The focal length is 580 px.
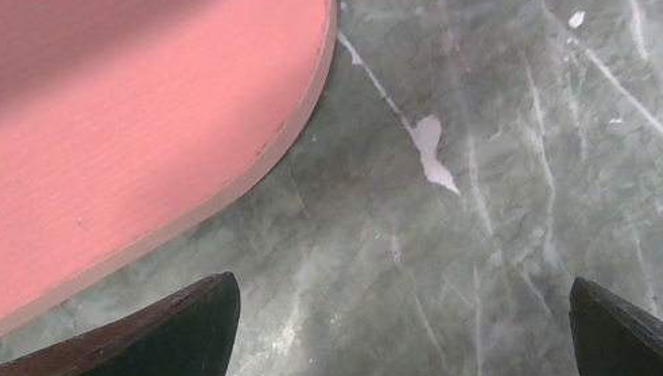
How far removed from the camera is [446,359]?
20.6 cm

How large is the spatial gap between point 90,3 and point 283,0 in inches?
2.73

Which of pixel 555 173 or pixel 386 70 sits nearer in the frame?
pixel 555 173

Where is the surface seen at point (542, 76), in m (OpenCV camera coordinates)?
(0.086, -0.045, 0.228)

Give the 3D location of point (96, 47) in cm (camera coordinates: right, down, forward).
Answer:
(-8.1, -4.9, 22.3)

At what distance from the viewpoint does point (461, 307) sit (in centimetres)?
21.0

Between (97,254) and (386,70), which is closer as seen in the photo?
(97,254)

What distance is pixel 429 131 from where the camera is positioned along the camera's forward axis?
0.750 feet

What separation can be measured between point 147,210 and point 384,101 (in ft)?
0.32

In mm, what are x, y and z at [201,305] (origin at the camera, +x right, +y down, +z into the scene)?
(-27, 25, 129)

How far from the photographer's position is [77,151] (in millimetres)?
213

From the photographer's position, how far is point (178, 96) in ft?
0.70

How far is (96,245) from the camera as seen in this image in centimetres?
20.4

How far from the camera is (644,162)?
8.41 inches

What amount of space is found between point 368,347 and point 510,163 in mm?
89

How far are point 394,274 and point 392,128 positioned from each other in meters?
0.06

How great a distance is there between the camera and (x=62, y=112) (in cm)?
21.8

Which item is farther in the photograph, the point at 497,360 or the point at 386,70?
the point at 386,70

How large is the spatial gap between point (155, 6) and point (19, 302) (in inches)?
4.37

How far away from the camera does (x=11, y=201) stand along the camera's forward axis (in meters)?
0.21

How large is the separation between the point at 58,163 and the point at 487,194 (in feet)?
0.50
